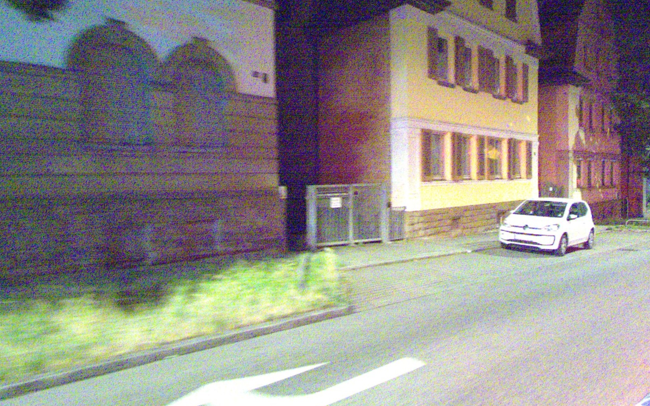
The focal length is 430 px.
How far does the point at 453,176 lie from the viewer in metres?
14.3

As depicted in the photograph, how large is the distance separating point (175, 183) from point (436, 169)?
9346 millimetres

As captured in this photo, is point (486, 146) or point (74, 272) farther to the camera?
point (486, 146)

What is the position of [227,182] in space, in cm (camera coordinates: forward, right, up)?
(859, -198, 39)

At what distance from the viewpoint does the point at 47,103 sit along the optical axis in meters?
6.36

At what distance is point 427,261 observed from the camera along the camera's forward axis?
9675 mm

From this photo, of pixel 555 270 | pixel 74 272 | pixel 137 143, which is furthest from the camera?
pixel 555 270

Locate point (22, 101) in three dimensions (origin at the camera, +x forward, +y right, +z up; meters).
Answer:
(6.14, -4.50, 1.44)

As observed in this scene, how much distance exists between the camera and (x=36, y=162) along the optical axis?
248 inches

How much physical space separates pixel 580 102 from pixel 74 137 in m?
23.3

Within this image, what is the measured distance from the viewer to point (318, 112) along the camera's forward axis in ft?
50.4

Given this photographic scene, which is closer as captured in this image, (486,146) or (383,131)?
(383,131)

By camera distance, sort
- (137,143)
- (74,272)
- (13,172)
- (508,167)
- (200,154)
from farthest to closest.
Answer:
(508,167) > (200,154) > (137,143) > (74,272) > (13,172)

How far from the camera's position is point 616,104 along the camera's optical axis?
26.3m

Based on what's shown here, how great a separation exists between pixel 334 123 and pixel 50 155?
982 centimetres

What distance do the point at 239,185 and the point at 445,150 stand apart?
806 centimetres

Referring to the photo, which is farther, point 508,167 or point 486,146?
point 508,167

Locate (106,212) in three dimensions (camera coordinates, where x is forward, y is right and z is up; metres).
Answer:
(6.98, -3.63, -0.16)

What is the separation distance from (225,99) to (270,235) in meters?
2.92

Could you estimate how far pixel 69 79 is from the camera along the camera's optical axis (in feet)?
21.5

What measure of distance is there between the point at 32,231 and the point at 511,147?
634 inches

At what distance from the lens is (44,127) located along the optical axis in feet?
20.8

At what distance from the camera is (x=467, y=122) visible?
14.8 m
